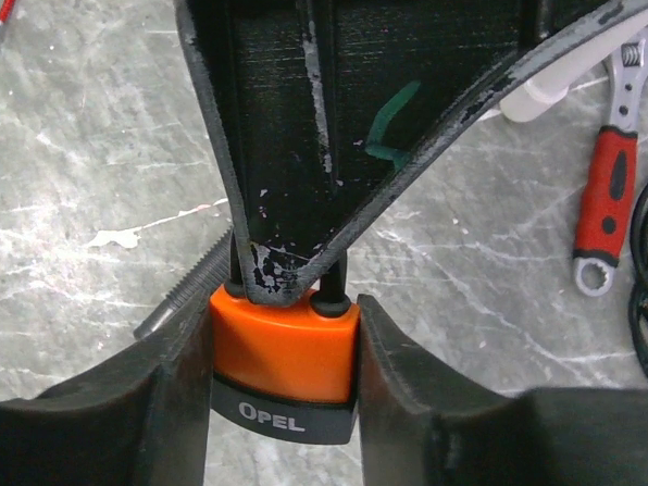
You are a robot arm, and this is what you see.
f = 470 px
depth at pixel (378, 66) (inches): 3
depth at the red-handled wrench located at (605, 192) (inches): 14
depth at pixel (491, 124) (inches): 15
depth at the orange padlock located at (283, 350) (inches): 5
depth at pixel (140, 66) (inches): 14
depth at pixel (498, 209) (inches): 14
